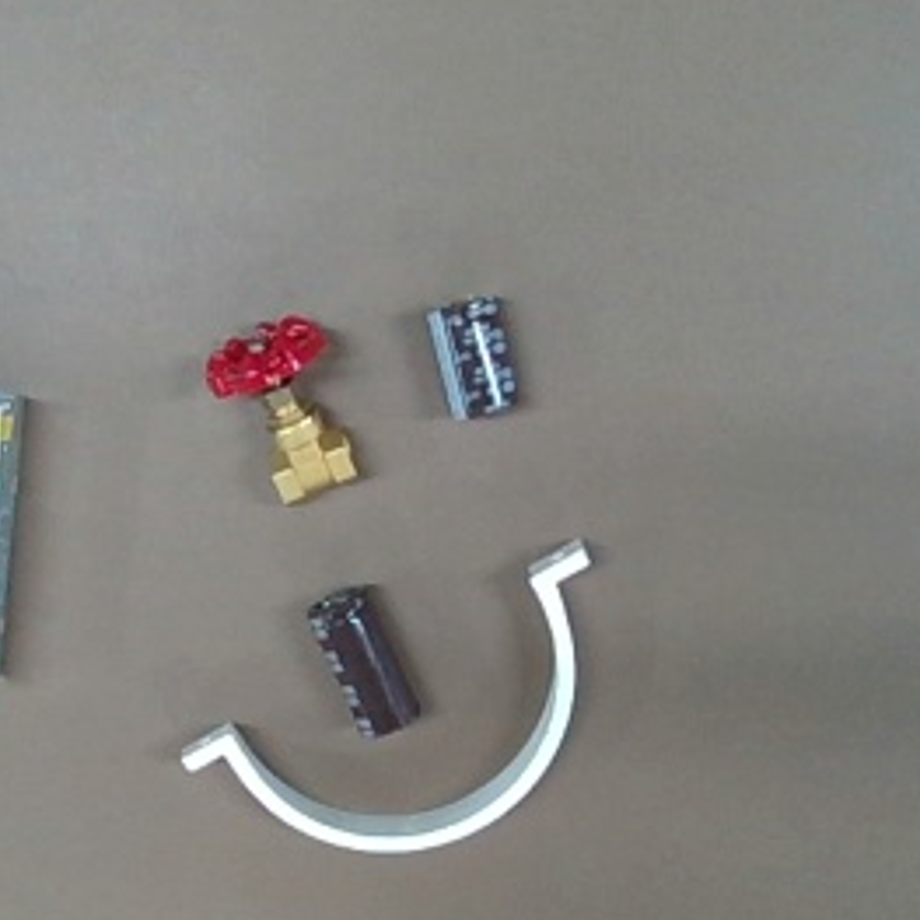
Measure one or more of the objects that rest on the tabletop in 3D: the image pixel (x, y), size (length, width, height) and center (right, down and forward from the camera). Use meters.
1. brass valve: [313, 456]; [0.073, 0.047, 0.042]; [-0.069, -0.021, 0.569] m
2. white curved handle: [466, 816]; [0.195, 0.095, 0.026]; [-0.015, 0.120, 0.597] m

